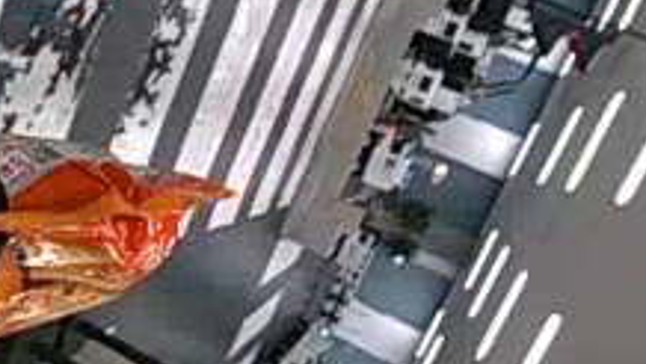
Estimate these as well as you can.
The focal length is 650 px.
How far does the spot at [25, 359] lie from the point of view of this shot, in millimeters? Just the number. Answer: 2379
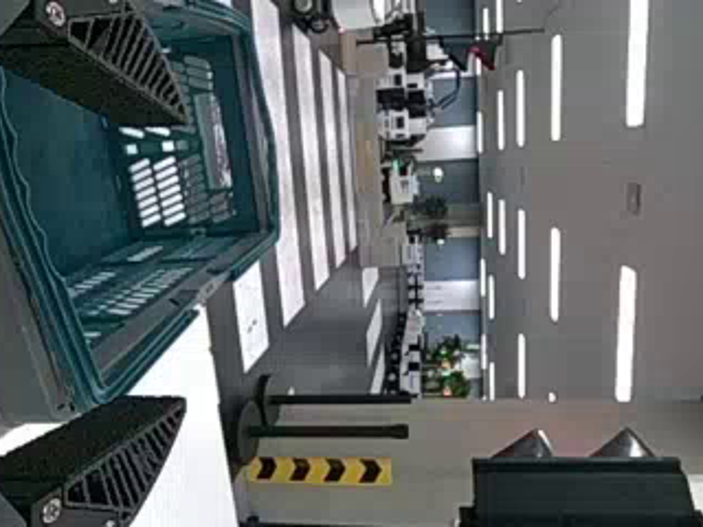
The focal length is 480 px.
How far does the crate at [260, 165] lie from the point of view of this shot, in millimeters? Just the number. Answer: 455
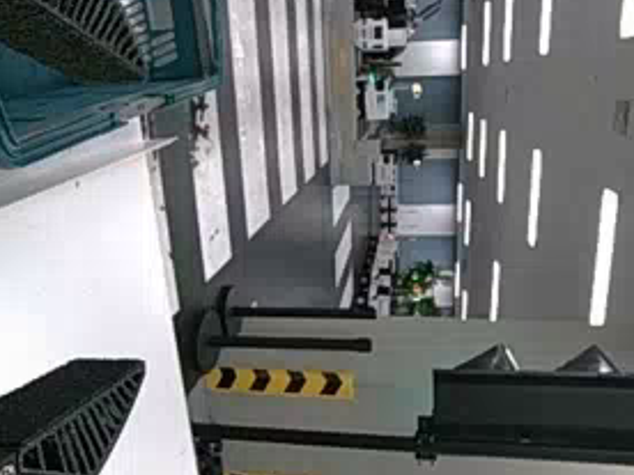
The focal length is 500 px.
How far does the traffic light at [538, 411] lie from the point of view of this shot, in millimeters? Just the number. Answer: 1700
